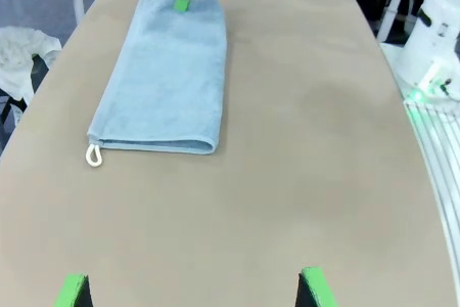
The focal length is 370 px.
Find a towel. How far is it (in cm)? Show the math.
Location: (162, 99)
Opposite edges: (110, 79), (223, 86)
Size in pixels = √((223 − 110)² + (86 − 79)²) = 113 px
Physical size ≈ 17.5 cm
Distance = focal length × physical size ÷ size in pixels = 370 × 17.5 ÷ 113 = 57.3 cm
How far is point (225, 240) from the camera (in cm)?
39.9
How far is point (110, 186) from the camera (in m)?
0.437
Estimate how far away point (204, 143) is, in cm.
48.1
